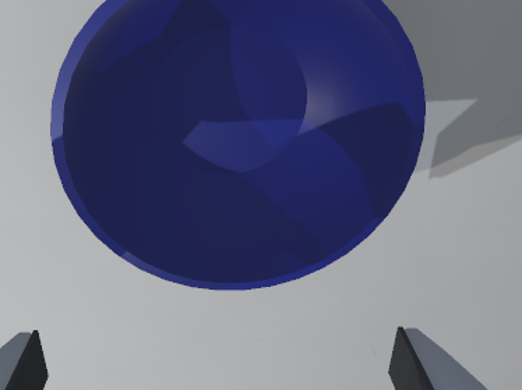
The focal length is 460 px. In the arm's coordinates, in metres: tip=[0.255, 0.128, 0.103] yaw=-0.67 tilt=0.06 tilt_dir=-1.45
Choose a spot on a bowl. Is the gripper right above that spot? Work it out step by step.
Bowl: pixel (237, 117)
Where the gripper would land: (210, 234)
Error right in the picture ~ 0.009 m
Error up in the picture ~ 0.049 m
Picture right, in the arm's axes = (cos(yaw), sin(yaw)) = (cos(-0.67), sin(-0.67)) = (0.784, -0.621)
Picture up, in the arm's axes = (-sin(yaw), cos(yaw)) = (0.621, 0.784)
Move = error right * picture right + error up * picture up = 0.009 * (0.784, -0.621) + 0.049 * (0.621, 0.784) = (0.037, 0.033) m
Goal = tip + move = (0.255, 0.128) + (0.037, 0.033) = (0.292, 0.161) m
Length of the move = sqrt(0.037**2 + 0.033**2) = 0.050 m
Lined up (within 0.02 m)? 0.050 >= 0.02, so no
